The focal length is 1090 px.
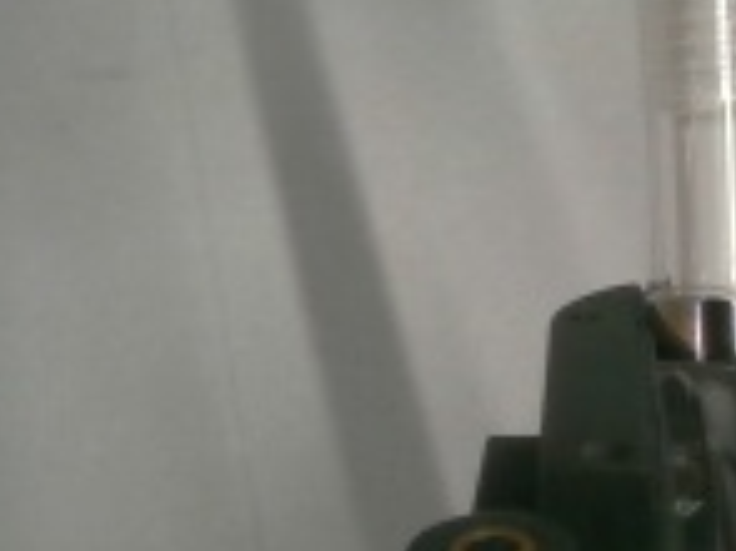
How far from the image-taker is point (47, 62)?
0.566 feet

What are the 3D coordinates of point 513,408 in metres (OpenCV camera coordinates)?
(0.021, 0.019, 0.154)

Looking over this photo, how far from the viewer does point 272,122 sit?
6.76 inches

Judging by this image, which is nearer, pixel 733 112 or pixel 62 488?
pixel 733 112

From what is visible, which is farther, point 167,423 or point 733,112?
point 167,423

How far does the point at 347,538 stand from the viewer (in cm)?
14.5

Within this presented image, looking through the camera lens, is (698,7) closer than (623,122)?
Yes

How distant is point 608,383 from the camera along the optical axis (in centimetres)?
8.4

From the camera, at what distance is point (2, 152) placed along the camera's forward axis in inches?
6.50

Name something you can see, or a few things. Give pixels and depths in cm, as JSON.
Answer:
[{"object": "slim pen", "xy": [703, 97], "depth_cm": 9.5}]

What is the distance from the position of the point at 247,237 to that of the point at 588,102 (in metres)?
0.060

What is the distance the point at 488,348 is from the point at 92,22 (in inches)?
3.02

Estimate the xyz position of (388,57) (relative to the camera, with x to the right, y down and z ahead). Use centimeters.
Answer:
(0.4, -3.5, 17.9)

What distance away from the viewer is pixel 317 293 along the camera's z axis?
160 mm

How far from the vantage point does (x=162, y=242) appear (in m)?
0.161

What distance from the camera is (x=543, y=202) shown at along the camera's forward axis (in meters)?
0.170

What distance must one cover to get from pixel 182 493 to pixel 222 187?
0.045m
